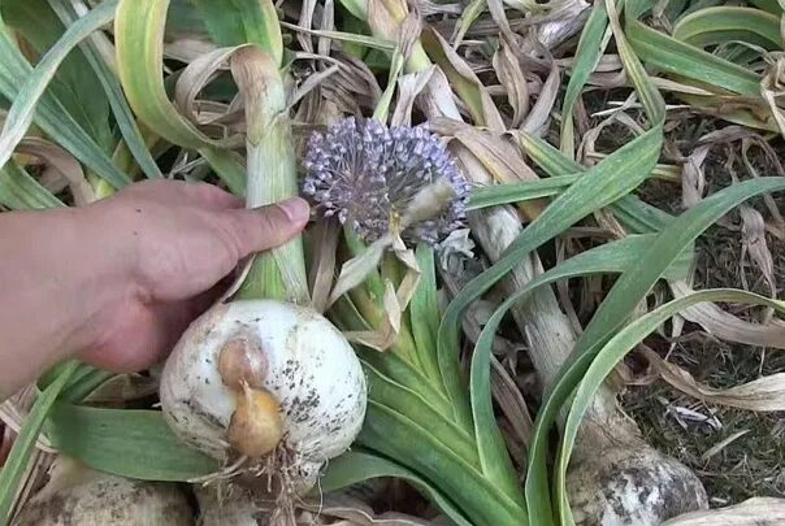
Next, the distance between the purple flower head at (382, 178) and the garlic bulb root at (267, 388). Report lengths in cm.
Approx. 14.5 cm.

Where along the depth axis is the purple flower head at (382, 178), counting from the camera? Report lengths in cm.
Approx. 87.1 cm.

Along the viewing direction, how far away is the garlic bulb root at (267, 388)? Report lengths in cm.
Approx. 78.8 cm.

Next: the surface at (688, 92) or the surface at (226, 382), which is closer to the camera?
The surface at (226, 382).

